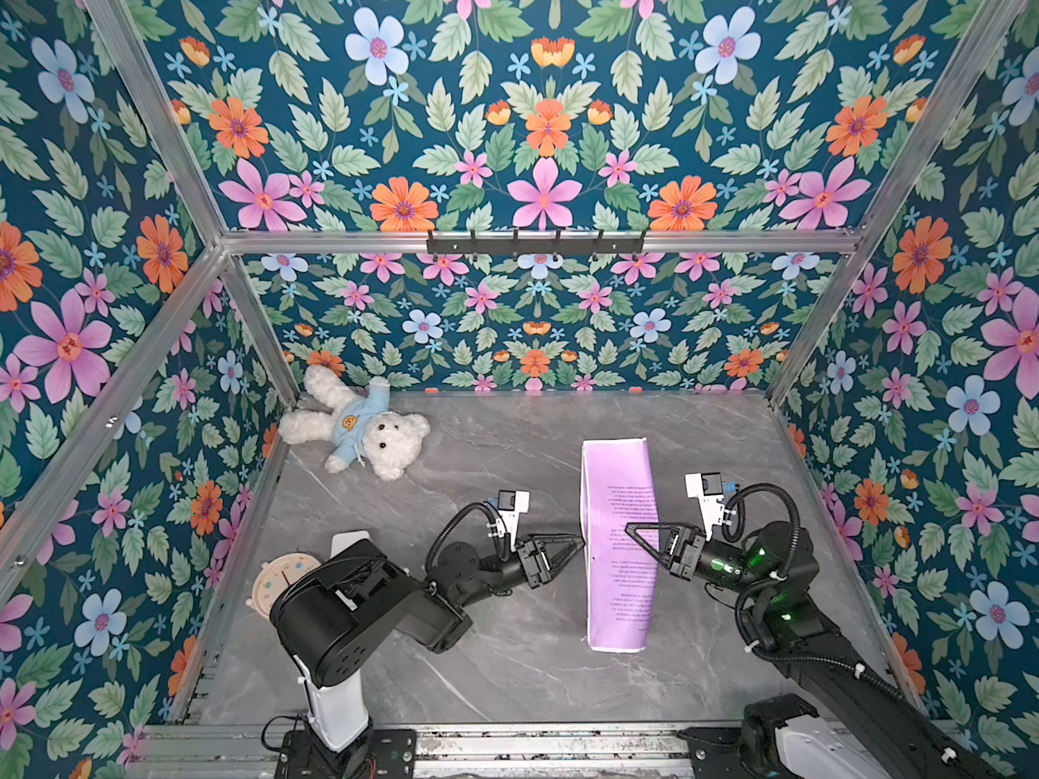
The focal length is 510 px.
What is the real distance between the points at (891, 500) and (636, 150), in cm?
76.1
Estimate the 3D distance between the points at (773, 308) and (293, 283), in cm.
100.2
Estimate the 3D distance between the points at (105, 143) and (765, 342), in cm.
124.1
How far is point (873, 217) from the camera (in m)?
0.90
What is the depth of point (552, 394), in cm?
125.9
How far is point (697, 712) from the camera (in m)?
0.80
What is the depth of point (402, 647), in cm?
85.8
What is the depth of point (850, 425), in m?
1.01
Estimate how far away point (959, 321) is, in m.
0.77
